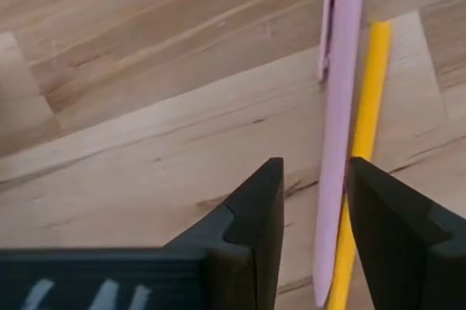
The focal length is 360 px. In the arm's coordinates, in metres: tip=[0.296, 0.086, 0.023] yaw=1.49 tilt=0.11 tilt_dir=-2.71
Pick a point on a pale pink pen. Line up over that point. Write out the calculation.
Pale pink pen: pixel (338, 98)
Going straight down, the gripper lands at: (316, 136)
Offset right in the image ≈ 0.008 m
Offset up in the image ≈ 0.015 m
Image right, in the arm's axes = (cos(yaw), sin(yaw)) = (cos(1.49), sin(1.49)) = (0.081, 0.997)
Image up, in the arm's axes = (-sin(yaw), cos(yaw)) = (-0.997, 0.081)
Move = offset right × image right + offset up × image up = 0.008 × (0.081, 0.997) + 0.015 × (-0.997, 0.081) = (-0.014, 0.009) m
Target = tip + move = (0.296, 0.086) + (-0.014, 0.009) = (0.282, 0.095) m
Length of the move = √((-0.014)² + 0.009²) = 0.017 m
Lined up before moving (within 0.02 m)? 0.017 < 0.02, so yes
